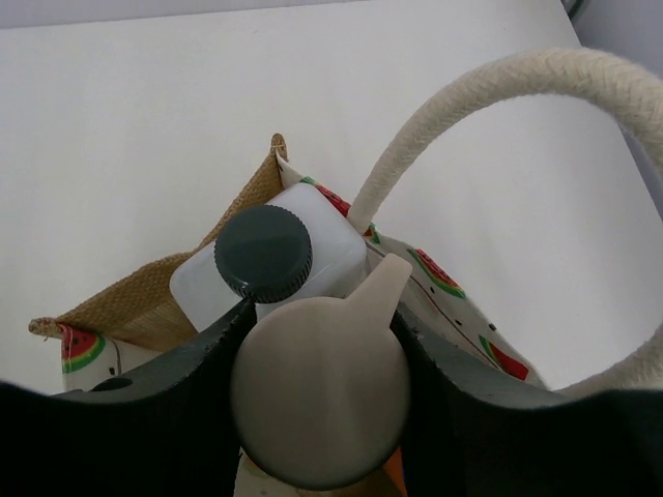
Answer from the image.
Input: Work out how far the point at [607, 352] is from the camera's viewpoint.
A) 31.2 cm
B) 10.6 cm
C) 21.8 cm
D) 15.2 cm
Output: A)
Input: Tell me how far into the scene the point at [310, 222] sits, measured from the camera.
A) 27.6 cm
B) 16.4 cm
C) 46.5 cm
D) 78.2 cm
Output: B)
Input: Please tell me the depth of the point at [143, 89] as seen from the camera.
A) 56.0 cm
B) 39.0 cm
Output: B)
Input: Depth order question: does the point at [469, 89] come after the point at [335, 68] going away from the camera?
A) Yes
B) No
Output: B)
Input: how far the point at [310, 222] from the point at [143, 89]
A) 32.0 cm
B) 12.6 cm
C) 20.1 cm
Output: A)
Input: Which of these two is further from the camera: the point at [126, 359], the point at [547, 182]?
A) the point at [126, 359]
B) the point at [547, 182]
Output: B)
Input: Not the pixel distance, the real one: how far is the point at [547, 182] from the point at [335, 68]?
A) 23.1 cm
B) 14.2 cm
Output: A)
